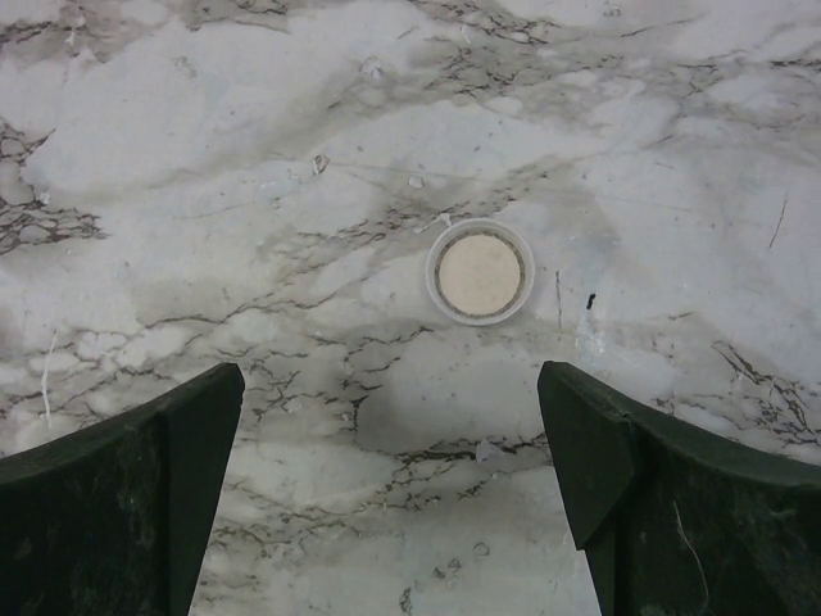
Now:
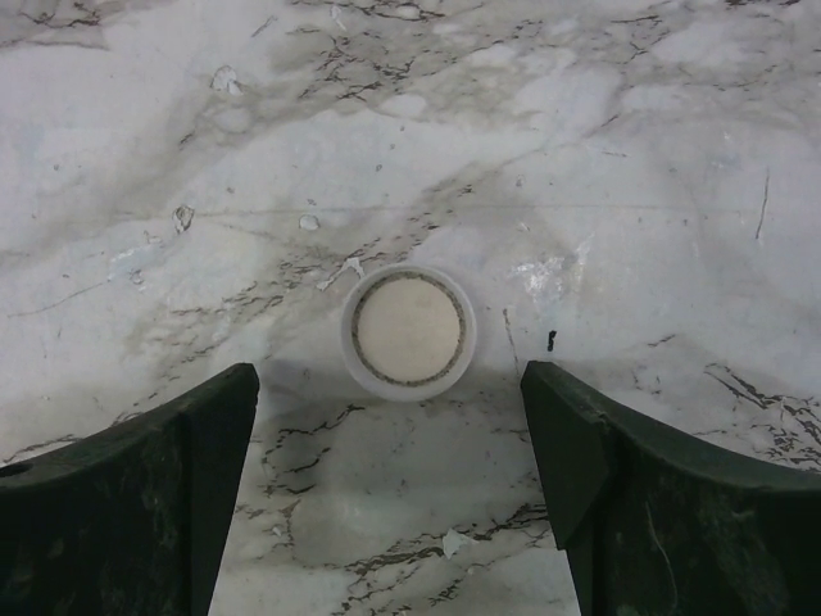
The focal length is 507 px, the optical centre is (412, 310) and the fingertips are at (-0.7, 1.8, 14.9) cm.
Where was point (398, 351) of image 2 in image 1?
[468, 289]
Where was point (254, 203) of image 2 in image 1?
[376, 161]
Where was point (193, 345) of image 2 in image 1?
[308, 261]
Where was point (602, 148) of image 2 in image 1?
[654, 159]
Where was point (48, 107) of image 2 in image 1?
[235, 68]
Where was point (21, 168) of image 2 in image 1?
[205, 110]
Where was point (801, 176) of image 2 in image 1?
[813, 204]
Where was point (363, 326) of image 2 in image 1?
[444, 266]
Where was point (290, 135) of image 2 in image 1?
[413, 114]
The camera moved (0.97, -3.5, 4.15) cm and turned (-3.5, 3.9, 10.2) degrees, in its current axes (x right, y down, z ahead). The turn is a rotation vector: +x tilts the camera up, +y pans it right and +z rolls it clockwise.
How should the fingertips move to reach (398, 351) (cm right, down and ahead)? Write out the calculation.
In image 1: (468, 289)
Lens distortion: small
With the camera's turn undone = (468, 289) rotated by (3.5, -3.9, -10.2) degrees = (426, 252)
Shift in y = 252 - 351 = -99 px
Pixels from centre = 252 - 310 = -58 px
Depth = (focal length · move down - pixels from centre · move ahead) / shift = (507 · (-3.5) - (-58) · 4.15) / (-99) = (-1774.5 - (-240.7)) / (-99) = -1533.8 / (-99) = 15.5 cm
Right of the camera = (x - centre x) · depth / focal length = (398 - 412) · 15.5 / 507 = -0.4 cm
Down from the camera = (y - centre y) · depth / focal length = (351 - 310) · 15.5 / 507 = 1.3 cm
Offset = (right, down, depth) - fingertips = (-0.4, 1.3, 15.5) - (-0.7, 1.8, 14.9) = (0.3, -0.5, 0.6) cm
If I closed now, would that point be between the fingertips? maybe
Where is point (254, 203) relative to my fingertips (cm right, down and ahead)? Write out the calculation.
In image 1: (376, 161)
Lens distortion: small
With the camera's turn undone = (376, 161) rotated by (3.5, -3.9, -10.2) degrees = (311, 138)
Shift in y = 138 - 203 = -65 px
Pixels from centre = 138 - 310 = -172 px
Depth = (focal length · move down - pixels from centre · move ahead) / shift = (507 · (-3.5) - (-172) · 4.15) / (-65) = (-1774.5 - (-713.8)) / (-65) = -1060.7 / (-65) = 16.3 cm
Right of the camera = (x - centre x) · depth / focal length = (254 - 412) · 16.3 / 507 = -5.1 cm
Down from the camera = (y - centre y) · depth / focal length = (203 - 310) · 16.3 / 507 = -3.4 cm
Offset = (right, down, depth) - fingertips = (-5.1, -3.4, 16.3) - (-0.7, 1.8, 14.9) = (-4.4, -5.2, 1.4) cm
If I closed now, would that point be between the fingertips? no
